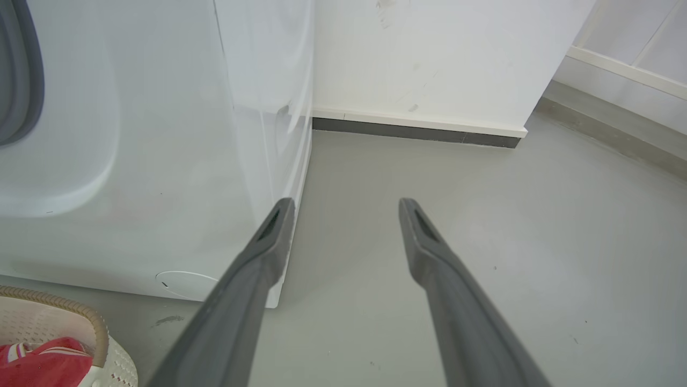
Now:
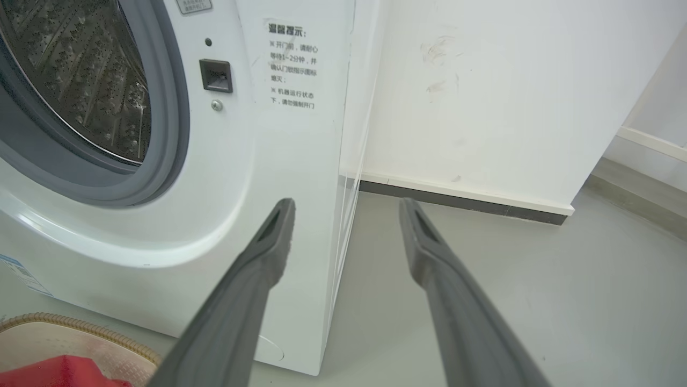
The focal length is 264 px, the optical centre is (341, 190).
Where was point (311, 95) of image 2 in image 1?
out of view
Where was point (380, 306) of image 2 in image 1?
[338, 238]
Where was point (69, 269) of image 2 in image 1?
out of view
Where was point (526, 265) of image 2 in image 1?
[480, 188]
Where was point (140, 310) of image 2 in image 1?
[70, 268]
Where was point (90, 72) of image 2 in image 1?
out of view
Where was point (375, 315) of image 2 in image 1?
[334, 247]
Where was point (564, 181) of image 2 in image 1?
[518, 102]
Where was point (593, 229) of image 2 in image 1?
[543, 150]
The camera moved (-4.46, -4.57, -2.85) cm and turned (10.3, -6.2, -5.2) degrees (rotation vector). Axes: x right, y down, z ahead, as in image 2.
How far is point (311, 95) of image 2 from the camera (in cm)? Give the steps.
Same point in image 1: out of view, so can't triangulate
Estimated depth: about 17.0 cm
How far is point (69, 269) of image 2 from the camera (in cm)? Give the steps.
Same point in image 1: out of view, so can't triangulate
Estimated depth: about 38.5 cm
